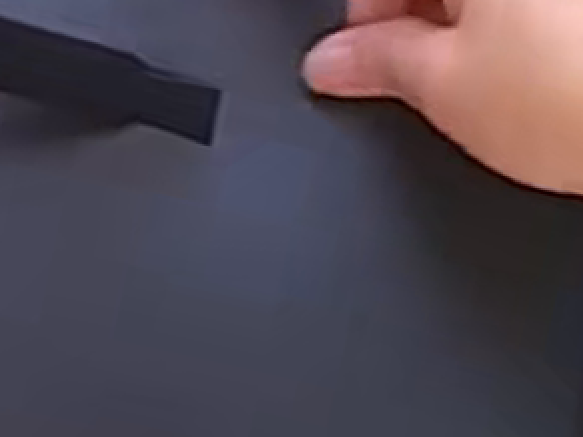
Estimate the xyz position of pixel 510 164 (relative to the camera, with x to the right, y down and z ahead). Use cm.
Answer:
(5.6, -1.4, 38.1)

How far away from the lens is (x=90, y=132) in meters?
0.404

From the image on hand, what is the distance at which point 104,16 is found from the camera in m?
0.408

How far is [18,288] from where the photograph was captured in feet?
1.298

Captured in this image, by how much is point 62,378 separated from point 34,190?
0.171ft

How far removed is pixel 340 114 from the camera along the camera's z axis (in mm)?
422

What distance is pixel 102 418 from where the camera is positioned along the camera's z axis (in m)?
0.401

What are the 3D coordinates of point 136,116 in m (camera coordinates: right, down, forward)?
(-0.043, -0.028, 0.408)

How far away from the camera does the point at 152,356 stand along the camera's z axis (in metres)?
0.406

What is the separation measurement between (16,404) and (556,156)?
0.515 ft

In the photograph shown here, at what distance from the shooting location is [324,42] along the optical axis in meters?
0.422

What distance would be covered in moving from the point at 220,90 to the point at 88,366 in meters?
0.086

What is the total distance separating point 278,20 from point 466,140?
7.6 centimetres

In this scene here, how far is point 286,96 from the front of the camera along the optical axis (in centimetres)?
42.1

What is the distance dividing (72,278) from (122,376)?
1.20 inches

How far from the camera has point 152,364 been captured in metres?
0.405

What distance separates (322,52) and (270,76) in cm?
1.6

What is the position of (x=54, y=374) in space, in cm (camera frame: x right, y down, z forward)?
(-6.5, 4.3, 39.8)
